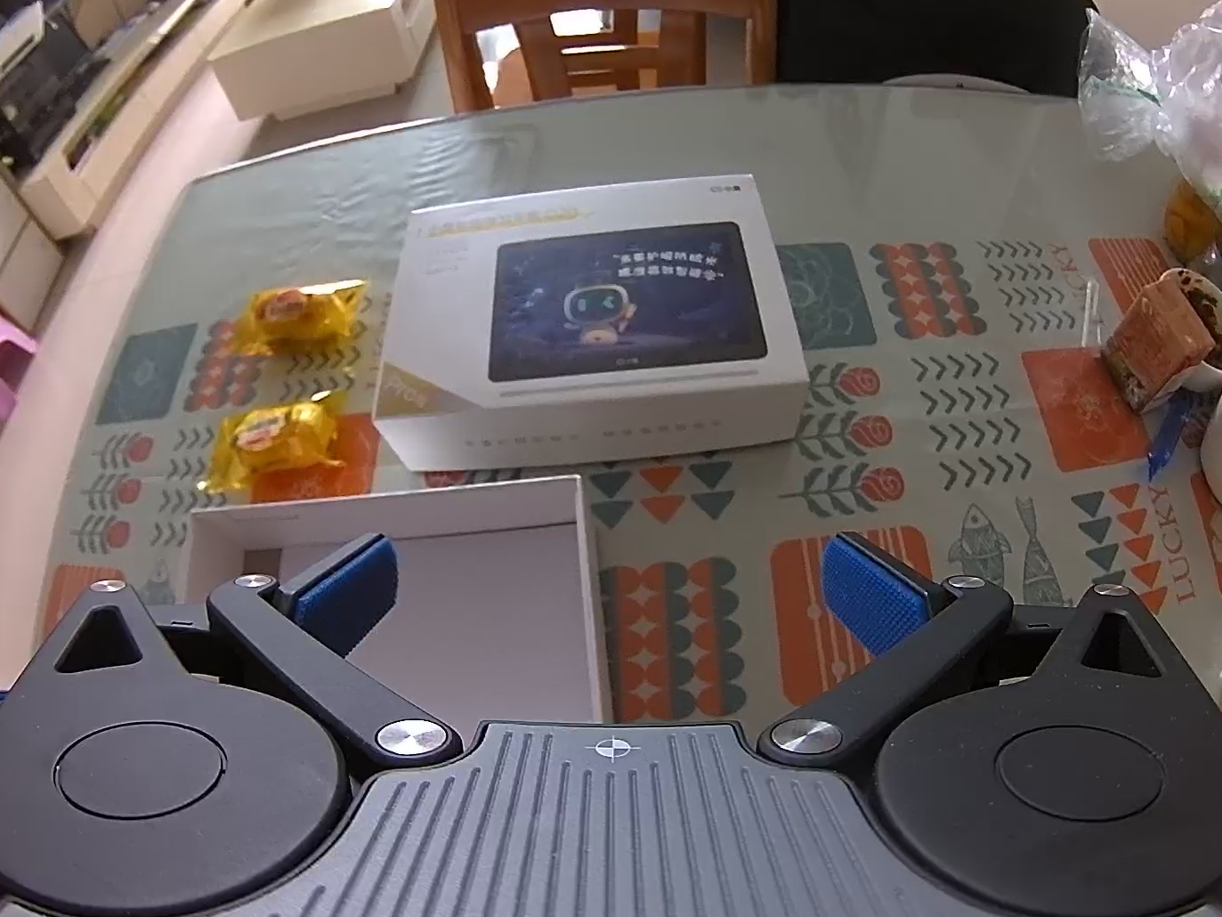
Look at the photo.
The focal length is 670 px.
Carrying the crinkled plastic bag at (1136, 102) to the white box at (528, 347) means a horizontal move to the left in the frame.
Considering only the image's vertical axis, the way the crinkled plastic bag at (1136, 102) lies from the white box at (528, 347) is up.
